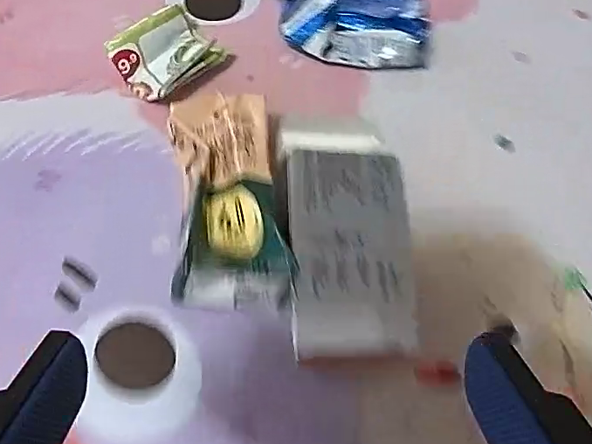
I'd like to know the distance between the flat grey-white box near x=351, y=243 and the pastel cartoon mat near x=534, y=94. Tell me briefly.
Around 20.2 centimetres, point to point.
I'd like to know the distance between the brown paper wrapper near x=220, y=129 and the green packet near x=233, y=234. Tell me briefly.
Around 5.7 centimetres, point to point.
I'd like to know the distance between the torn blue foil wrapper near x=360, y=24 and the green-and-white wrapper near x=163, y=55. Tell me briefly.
Around 12.8 centimetres, point to point.
